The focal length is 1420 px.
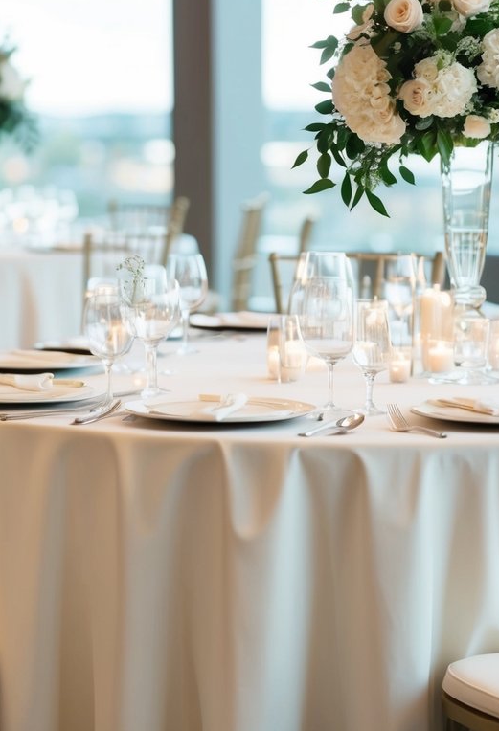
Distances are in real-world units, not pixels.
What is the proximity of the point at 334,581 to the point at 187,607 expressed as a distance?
0.86 ft

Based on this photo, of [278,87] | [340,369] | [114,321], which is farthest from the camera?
[278,87]

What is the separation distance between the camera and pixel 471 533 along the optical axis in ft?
7.95

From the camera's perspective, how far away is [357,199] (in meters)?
3.04

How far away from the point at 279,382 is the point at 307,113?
18.0 feet

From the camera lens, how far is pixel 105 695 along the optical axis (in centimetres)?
248

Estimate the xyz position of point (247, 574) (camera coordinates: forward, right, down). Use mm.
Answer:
(2369, -3, 350)

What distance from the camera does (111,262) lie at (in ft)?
20.6

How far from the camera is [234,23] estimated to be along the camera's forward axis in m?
7.96

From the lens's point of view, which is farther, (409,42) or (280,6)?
(280,6)

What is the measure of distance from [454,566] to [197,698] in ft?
1.66

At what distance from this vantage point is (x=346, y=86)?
2.92m

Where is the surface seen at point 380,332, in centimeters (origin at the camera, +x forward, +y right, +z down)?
(258, 24, -6)

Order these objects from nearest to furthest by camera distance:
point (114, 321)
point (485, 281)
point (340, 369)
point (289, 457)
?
point (289, 457) → point (114, 321) → point (340, 369) → point (485, 281)

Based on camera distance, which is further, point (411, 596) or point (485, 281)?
point (485, 281)

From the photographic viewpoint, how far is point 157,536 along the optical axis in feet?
7.95

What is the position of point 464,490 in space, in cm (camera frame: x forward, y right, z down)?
(240, 36, 21)

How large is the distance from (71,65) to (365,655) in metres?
7.21

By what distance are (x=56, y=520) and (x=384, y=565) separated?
59 cm

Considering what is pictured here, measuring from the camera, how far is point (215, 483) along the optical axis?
7.84ft

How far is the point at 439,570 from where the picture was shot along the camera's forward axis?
2.43m

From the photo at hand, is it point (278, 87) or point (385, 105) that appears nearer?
point (385, 105)

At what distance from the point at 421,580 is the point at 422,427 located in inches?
10.9
